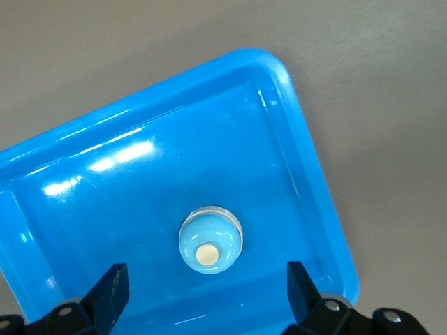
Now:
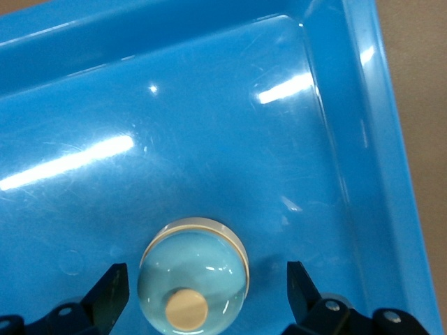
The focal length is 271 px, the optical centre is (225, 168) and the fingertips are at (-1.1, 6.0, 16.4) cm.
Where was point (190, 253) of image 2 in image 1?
[206, 226]
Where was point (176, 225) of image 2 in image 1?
[197, 211]
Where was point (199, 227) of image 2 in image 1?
[211, 211]
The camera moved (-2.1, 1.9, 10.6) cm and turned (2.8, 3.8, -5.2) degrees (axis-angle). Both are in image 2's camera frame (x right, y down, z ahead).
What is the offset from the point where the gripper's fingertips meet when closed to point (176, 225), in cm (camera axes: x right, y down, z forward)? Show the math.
In image 1: (197, 211)
Lens distortion: small
Without the rotation = (197, 211) rotated by (-2.8, -3.8, 5.2) degrees = (174, 222)
Disparity in y = 222 - 225 = -3 px, too small to triangulate
Depth: about 15.5 cm
Right of the camera = (x - centre x) * depth / focal length = (176 - 225) * 15.5 / 271 = -2.8 cm
Down from the camera = (y - centre y) * depth / focal length = (225 - 168) * 15.5 / 271 = 3.3 cm
From the fingertips = (right, down, depth) - fingertips = (-2.8, 3.3, 15.5) - (-1.1, 6.0, 16.4) = (-1.7, -2.7, -0.9) cm
Between the fingers? no
